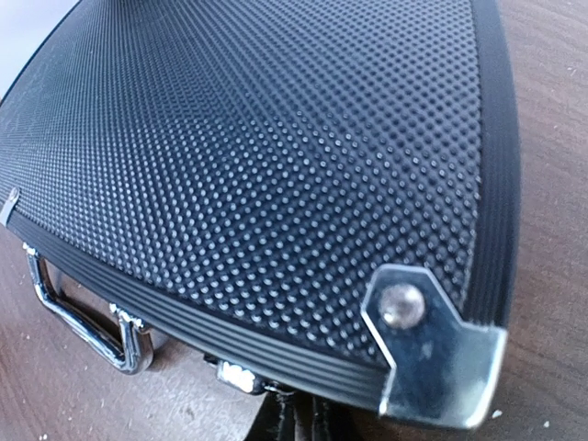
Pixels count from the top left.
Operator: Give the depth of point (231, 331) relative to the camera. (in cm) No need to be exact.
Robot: Depth: 8 cm.
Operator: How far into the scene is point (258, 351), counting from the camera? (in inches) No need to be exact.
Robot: It's about 3 in away.
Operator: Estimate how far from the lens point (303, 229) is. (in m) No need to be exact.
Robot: The depth is 0.09 m.
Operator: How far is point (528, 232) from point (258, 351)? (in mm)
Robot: Around 99 mm.
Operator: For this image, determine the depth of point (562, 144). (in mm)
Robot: Around 97 mm.
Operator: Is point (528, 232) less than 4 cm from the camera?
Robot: no
